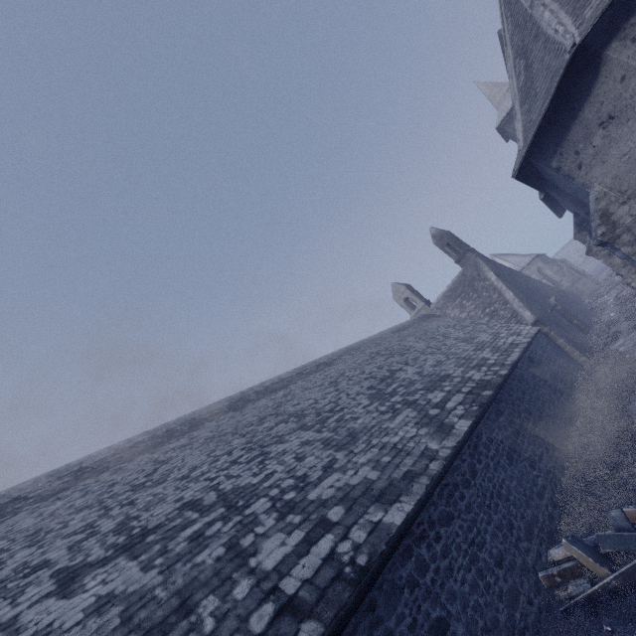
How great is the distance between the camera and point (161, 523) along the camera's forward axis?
240 inches

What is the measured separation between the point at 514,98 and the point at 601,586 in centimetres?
1253

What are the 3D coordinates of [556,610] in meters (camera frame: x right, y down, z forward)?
(3.95, 4.84, 5.25)

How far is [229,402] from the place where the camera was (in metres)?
12.7

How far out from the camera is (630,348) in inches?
532

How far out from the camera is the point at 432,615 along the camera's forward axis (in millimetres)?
4492

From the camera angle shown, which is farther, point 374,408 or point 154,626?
point 374,408

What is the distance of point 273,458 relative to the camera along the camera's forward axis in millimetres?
7879

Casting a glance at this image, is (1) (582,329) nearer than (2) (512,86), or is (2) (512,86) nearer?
(2) (512,86)

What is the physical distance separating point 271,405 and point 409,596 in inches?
315

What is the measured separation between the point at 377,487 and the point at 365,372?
310 inches

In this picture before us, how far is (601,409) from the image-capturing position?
9.77m

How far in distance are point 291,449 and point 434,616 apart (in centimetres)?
445

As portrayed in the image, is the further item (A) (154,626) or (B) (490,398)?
(B) (490,398)

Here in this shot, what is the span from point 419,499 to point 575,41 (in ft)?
33.3

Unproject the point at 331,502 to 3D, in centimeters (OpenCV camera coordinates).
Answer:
(25, 338, 584)

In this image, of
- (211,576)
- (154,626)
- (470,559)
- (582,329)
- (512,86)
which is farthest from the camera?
(582,329)

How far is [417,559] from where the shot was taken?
4973 mm

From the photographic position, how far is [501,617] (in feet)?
16.1

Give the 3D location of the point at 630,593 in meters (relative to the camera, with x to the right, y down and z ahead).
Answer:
(4.35, 3.83, 4.42)

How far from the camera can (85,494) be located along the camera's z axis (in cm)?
774

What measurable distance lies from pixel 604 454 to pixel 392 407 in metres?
5.23

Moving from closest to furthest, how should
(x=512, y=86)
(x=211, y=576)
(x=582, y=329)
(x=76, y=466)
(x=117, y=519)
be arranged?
(x=211, y=576), (x=117, y=519), (x=76, y=466), (x=512, y=86), (x=582, y=329)
